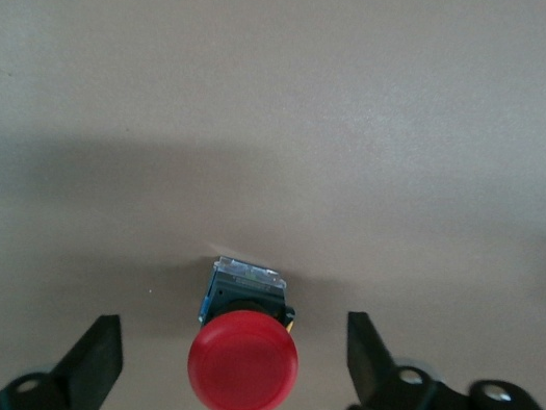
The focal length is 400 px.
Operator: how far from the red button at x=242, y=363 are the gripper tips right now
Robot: Close to 3.0 centimetres.
